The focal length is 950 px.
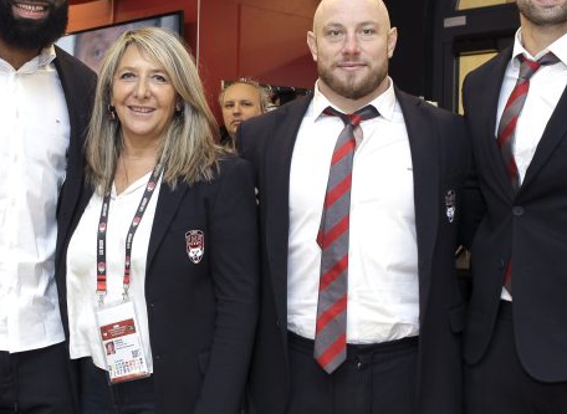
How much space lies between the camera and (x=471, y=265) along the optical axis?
2504 mm

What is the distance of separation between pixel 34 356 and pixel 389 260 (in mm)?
897

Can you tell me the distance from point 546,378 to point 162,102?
111 centimetres

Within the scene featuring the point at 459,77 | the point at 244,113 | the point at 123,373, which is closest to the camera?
the point at 123,373

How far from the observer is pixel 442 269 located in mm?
2335

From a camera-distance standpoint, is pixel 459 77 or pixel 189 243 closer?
pixel 189 243

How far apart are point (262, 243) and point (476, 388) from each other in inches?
25.0

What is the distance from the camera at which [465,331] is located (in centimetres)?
243

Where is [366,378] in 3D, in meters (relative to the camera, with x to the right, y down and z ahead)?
(0.19, 0.40, 2.27)

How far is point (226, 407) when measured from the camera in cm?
220

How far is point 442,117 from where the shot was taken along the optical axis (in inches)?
97.7

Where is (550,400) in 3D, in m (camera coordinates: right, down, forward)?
(0.63, 0.46, 2.33)

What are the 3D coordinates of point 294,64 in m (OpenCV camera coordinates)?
(0.07, -1.02, 6.85)

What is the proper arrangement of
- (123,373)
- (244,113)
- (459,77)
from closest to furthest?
(123,373)
(244,113)
(459,77)

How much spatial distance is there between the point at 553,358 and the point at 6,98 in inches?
58.2

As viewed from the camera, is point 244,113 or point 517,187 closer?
point 517,187

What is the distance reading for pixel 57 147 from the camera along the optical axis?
243cm

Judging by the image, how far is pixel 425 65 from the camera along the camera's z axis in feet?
22.6

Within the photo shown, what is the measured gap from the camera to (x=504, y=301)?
2398mm

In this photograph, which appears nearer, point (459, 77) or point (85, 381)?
point (85, 381)

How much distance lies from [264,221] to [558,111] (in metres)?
0.75

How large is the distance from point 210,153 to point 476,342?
2.63ft

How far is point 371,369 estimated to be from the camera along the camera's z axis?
7.47ft
